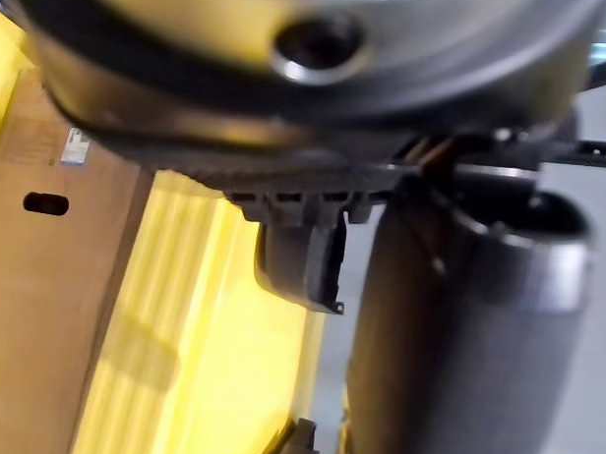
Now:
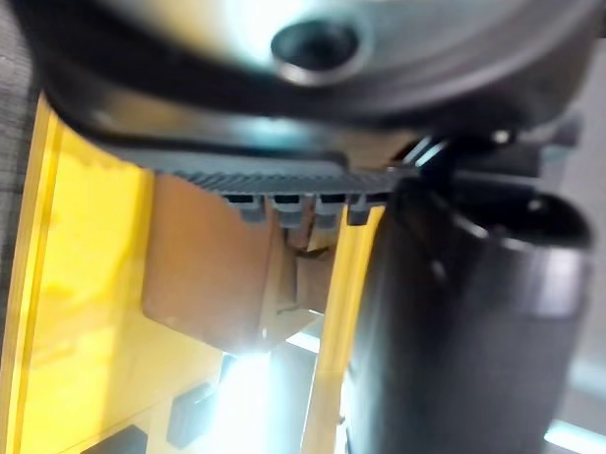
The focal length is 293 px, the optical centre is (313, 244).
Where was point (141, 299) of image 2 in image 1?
out of view
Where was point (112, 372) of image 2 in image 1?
out of view
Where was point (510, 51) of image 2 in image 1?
moved
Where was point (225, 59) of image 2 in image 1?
moved
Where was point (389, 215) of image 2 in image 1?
on the gripper
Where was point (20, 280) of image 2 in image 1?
out of view
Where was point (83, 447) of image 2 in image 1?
out of view
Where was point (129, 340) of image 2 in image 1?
out of view
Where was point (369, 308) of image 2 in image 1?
on the gripper
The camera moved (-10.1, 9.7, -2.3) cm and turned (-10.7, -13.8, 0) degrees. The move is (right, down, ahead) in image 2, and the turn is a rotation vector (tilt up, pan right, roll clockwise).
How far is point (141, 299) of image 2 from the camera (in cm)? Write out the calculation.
Match in image 1: out of view, so can't triangulate
Estimated depth ≈ 63.3 cm
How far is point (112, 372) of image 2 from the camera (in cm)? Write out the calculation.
Match in image 1: out of view, so can't triangulate
Estimated depth ≈ 60.5 cm
